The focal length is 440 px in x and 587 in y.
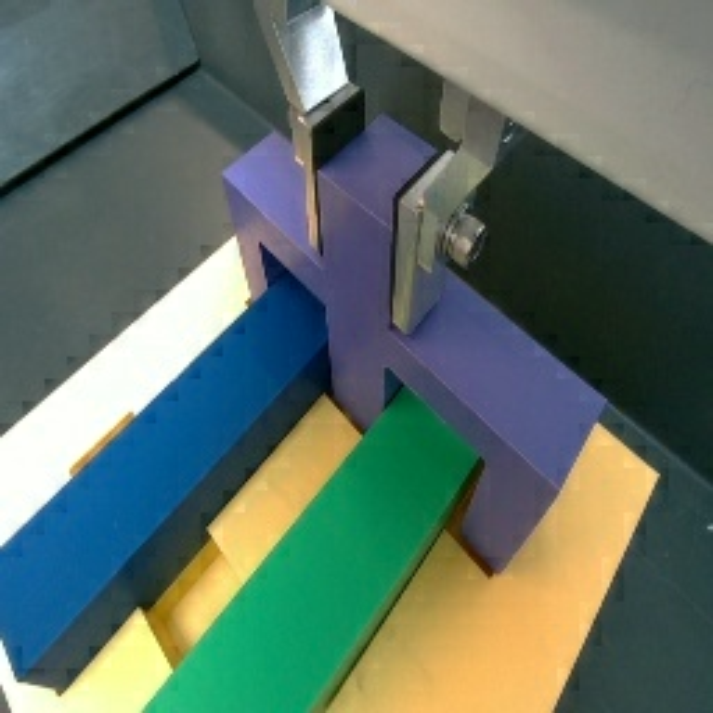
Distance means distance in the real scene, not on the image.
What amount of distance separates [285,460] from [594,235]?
19.4 centimetres

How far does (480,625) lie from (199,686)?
0.103 metres

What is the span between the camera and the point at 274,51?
0.398 feet

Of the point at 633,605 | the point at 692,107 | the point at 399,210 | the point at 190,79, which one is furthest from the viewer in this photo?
the point at 190,79

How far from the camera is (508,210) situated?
10.86 inches

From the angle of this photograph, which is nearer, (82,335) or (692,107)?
(692,107)

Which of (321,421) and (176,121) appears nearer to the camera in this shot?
(321,421)

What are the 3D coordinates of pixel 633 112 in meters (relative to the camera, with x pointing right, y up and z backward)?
(0.040, 0.026, -0.060)

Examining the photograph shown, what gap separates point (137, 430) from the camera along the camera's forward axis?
17.6 cm

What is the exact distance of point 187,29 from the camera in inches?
17.17

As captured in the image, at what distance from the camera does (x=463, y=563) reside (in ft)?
0.583

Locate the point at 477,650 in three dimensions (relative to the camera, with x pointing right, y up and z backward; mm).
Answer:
(49, -84, -164)

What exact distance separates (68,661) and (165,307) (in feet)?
0.432

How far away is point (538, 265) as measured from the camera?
273mm

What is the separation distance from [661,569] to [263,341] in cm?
22.4

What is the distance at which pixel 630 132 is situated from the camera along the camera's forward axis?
0.062m

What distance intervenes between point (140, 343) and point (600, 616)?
25.8cm

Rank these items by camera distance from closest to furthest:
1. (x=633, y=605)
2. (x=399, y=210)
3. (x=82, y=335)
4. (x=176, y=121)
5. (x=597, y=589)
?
(x=399, y=210)
(x=597, y=589)
(x=633, y=605)
(x=82, y=335)
(x=176, y=121)

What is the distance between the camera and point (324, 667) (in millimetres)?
139

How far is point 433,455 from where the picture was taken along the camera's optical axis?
0.561 feet

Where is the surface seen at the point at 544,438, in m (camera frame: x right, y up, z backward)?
(0.058, -0.018, -0.128)

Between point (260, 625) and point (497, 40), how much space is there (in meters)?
0.140

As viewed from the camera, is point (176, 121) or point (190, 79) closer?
point (176, 121)
